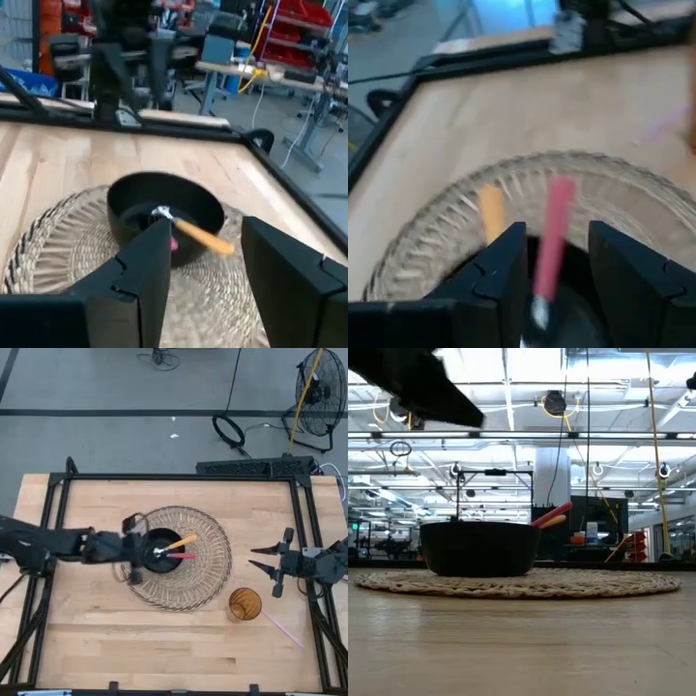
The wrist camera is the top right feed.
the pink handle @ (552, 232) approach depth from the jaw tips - 12.1 cm
